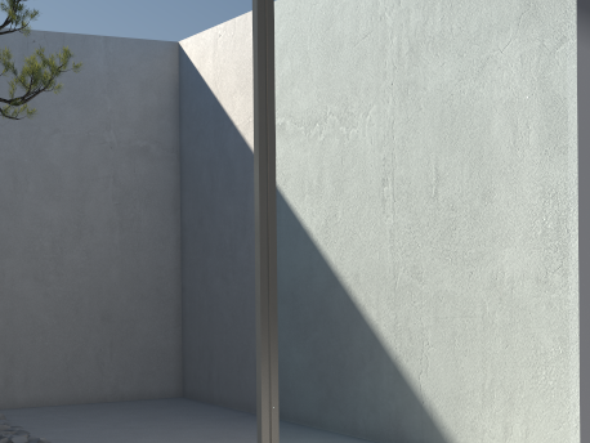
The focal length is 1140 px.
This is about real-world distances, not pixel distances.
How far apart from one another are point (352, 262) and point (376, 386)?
29cm

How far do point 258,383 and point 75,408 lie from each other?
5881 millimetres

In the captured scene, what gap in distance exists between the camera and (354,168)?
8.47 ft

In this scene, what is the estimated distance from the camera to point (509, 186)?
9.21ft

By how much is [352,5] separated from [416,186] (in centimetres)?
43

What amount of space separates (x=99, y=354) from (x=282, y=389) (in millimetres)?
6156

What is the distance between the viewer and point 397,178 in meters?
2.64

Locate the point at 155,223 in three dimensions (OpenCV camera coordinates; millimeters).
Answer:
(-1072, 15, 8692)

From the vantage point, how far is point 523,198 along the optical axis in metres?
2.83

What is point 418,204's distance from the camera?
8.75ft

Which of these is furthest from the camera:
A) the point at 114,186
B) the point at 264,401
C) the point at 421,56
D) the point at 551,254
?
the point at 114,186

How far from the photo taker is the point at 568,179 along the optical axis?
2.90 meters

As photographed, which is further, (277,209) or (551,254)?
(551,254)

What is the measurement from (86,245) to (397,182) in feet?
19.8

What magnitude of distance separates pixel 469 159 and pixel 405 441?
2.23ft

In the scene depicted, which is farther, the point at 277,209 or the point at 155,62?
the point at 155,62

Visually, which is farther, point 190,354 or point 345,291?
point 190,354

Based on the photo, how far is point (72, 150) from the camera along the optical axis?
8370 mm

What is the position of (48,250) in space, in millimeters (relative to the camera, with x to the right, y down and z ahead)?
(-1809, 211, 8246)

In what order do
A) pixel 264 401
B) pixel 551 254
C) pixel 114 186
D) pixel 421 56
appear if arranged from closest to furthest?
pixel 264 401 → pixel 421 56 → pixel 551 254 → pixel 114 186

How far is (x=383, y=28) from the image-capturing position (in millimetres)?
2635

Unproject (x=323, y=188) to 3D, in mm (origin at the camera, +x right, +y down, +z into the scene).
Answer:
(63, -72, 2537)

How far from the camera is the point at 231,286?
8076mm
